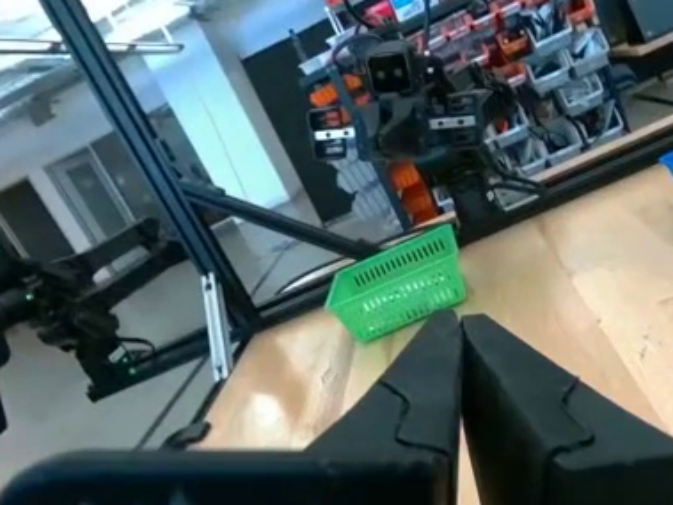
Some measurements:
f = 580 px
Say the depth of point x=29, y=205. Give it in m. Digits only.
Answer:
4.67
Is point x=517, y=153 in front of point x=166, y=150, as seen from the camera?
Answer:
no
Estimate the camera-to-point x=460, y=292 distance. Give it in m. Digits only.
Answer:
0.59
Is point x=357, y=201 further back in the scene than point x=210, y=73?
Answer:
no
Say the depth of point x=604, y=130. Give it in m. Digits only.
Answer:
2.22
